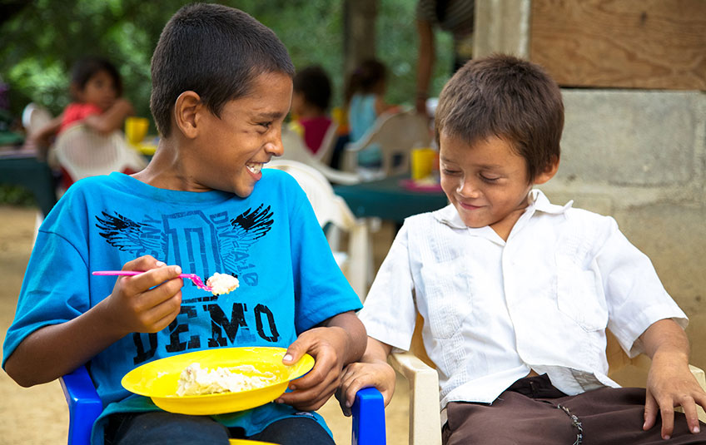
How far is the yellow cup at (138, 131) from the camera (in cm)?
624.8
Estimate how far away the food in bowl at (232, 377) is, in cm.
134.0
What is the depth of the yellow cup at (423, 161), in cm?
380.9
